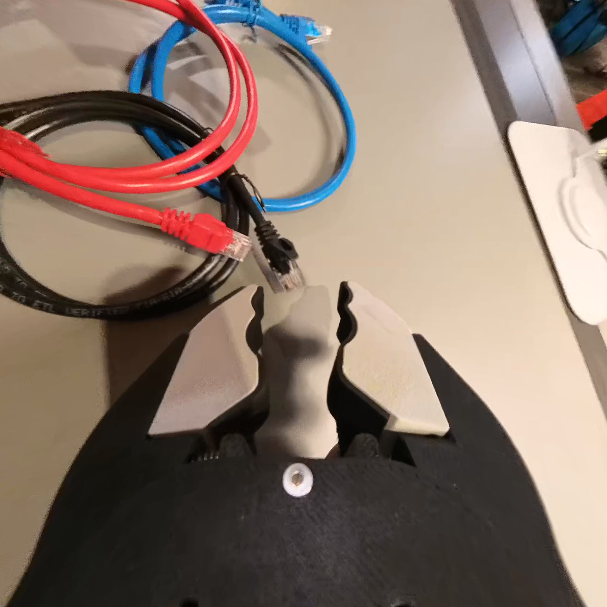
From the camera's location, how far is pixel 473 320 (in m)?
0.20

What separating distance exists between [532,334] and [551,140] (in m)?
0.24

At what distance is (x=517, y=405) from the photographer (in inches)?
7.97

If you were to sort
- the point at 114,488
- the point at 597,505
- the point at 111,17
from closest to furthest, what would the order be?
the point at 114,488, the point at 111,17, the point at 597,505

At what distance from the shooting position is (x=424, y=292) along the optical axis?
7.63 inches

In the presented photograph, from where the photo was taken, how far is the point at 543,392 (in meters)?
0.22

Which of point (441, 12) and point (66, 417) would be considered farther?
point (441, 12)

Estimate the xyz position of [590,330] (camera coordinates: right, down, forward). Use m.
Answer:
(0.288, 0.027, 0.256)

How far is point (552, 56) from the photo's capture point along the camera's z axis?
0.35m

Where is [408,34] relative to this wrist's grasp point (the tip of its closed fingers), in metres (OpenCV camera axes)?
(0.104, -0.254, 0.105)

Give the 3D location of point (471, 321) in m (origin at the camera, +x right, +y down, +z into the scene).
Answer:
(0.135, 0.015, 0.204)

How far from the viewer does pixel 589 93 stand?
255.6cm

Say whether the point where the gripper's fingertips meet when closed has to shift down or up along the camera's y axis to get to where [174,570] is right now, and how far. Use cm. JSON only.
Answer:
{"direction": "down", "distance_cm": 5.0}

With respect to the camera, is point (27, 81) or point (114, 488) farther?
point (27, 81)

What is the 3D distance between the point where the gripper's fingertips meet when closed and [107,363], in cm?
10.1

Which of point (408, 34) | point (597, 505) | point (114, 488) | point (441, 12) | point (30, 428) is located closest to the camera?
point (114, 488)

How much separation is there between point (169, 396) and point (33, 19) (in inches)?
8.67

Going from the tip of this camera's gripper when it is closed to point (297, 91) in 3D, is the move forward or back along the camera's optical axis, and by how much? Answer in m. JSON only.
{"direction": "forward", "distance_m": 0.046}

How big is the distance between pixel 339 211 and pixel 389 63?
16.9 cm

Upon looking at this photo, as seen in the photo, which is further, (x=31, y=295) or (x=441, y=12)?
(x=441, y=12)

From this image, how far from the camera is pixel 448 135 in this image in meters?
0.24

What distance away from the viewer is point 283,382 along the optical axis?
0.477 feet

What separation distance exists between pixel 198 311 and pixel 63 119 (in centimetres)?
11.1

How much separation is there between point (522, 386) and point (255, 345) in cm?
23.6

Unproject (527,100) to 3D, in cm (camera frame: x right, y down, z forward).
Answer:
(26.8, -24.2, 30.4)

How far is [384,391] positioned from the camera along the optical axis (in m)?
0.07

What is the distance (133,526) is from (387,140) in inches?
10.30
